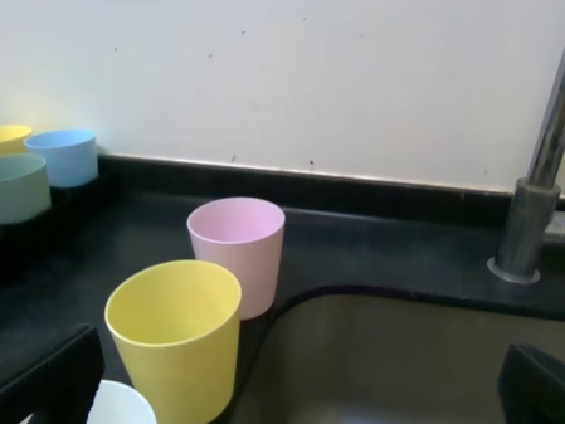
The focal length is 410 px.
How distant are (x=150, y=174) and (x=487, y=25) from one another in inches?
17.18

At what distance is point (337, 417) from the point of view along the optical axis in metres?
0.295

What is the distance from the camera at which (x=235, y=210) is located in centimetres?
35.9

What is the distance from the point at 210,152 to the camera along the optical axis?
1.768ft

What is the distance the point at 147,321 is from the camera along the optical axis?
26.9 centimetres

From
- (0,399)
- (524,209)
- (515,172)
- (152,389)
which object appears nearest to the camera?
(0,399)

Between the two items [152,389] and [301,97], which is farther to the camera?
[301,97]

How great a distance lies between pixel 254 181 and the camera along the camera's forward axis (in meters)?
0.528

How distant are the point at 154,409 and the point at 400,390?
0.189 m

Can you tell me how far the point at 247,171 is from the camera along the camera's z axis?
52.6 cm

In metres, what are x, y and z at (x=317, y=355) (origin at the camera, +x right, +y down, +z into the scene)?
(0.031, 0.124, 0.354)

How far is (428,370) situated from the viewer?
0.345 m

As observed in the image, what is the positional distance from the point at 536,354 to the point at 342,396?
0.842 ft

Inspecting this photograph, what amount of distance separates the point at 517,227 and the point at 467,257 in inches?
2.81

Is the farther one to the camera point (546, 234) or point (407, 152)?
point (407, 152)

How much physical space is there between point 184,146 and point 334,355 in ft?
1.088

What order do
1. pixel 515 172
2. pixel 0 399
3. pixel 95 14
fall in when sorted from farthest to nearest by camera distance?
1. pixel 95 14
2. pixel 515 172
3. pixel 0 399

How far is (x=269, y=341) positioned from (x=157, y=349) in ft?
0.474

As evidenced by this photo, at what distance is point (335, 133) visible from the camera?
48.9 cm

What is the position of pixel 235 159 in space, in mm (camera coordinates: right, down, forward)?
(-59, -68, 534)

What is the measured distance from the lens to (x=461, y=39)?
0.416 metres

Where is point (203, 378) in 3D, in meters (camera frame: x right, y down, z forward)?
(-0.045, 0.095, 0.237)

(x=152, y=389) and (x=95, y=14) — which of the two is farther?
(x=95, y=14)
